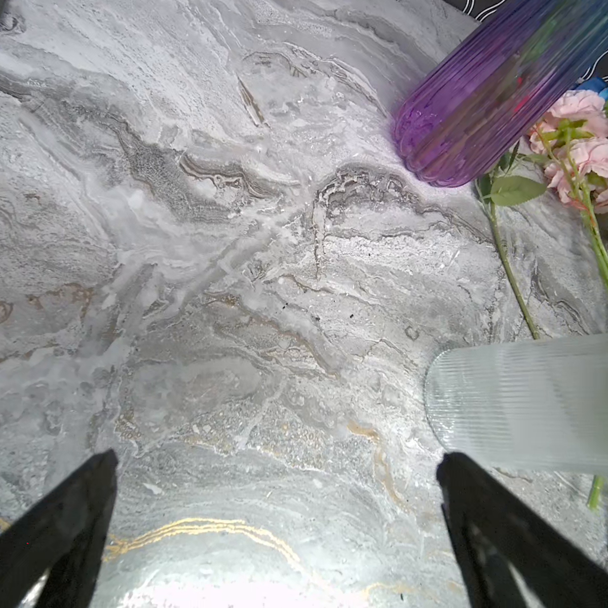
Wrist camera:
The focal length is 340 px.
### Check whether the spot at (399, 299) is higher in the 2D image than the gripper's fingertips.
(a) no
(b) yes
b

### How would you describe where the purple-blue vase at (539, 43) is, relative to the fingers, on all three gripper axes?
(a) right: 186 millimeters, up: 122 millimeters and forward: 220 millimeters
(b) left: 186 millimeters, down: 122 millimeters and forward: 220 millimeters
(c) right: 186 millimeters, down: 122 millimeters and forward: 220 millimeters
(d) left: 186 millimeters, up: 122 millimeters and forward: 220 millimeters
a

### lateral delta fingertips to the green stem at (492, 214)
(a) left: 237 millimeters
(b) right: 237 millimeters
b

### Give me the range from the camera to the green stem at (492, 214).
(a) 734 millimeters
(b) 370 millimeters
b

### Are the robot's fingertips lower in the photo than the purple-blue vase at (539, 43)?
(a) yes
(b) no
a

